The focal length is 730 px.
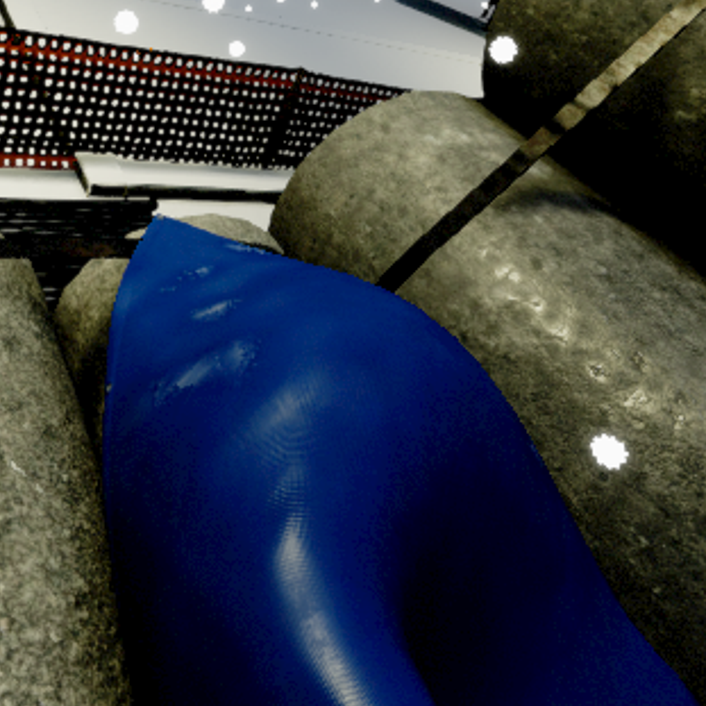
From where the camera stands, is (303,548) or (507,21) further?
(507,21)

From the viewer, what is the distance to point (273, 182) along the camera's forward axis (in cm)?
685

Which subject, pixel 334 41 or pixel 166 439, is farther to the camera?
pixel 334 41

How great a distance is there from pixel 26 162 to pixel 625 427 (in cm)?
479

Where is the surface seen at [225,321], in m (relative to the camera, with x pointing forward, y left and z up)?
(1.78, 0.32, 0.08)

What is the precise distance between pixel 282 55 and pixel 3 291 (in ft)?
29.0

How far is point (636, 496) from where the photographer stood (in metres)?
3.26

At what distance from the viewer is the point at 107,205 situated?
218 inches

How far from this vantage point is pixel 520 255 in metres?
3.85

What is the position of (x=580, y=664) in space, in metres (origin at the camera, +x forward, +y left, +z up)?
(1.66, -0.44, -0.61)

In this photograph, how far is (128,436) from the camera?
1.64 m

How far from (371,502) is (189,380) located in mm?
540

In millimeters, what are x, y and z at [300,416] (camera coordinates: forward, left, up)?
(1358, 103, -108)

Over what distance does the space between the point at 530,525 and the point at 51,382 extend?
1.27m

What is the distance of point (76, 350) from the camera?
2.49 m

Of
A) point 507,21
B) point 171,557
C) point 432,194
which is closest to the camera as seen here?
point 171,557

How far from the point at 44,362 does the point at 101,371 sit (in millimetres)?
352

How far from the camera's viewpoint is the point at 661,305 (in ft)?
11.9

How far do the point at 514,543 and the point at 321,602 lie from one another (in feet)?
2.13

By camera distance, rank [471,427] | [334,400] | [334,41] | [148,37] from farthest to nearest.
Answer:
[334,41], [148,37], [471,427], [334,400]

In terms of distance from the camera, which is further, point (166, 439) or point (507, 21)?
point (507, 21)

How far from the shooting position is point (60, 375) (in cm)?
208

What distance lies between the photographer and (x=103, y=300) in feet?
8.06
